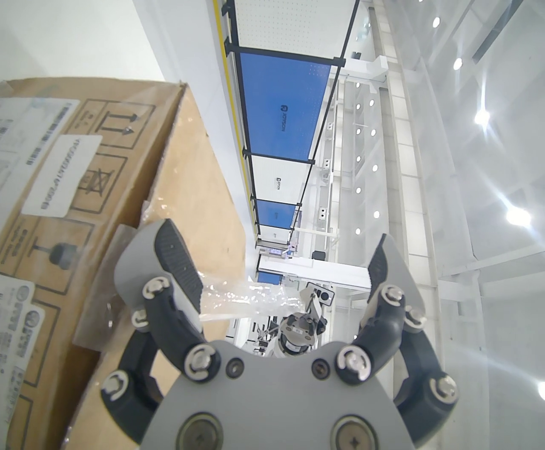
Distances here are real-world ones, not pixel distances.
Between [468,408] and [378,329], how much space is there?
562.3 centimetres

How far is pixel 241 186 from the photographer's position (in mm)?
3509

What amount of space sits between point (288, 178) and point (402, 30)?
21.155 ft

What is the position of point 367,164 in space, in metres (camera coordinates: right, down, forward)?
(2.850, -1.940, 6.449)

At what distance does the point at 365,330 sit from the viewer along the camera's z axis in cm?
7.2

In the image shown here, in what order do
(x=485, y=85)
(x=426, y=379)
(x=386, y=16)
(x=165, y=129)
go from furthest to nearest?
(x=386, y=16)
(x=485, y=85)
(x=165, y=129)
(x=426, y=379)

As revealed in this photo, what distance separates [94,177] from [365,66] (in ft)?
24.598

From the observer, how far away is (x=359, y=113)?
22.689 feet

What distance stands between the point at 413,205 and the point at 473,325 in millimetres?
2684

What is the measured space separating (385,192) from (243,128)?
173.96 inches

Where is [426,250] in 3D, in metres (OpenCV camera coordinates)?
(3.340, 0.571, 4.481)

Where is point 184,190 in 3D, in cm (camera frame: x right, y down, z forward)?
(-6.4, -2.4, 13.7)

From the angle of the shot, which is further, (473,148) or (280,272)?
(280,272)

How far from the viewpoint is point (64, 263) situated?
0.084 meters

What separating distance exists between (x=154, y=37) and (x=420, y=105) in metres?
6.245

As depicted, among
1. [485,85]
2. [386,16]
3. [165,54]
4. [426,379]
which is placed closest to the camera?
[426,379]

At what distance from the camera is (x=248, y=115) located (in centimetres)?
259.9

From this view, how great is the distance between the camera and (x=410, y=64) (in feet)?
17.458

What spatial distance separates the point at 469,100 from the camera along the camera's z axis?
373.5 cm

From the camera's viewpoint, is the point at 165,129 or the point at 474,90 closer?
the point at 165,129

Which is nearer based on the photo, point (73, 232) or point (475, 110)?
point (73, 232)

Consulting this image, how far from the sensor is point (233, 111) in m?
2.514

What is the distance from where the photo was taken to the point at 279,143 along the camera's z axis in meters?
2.939
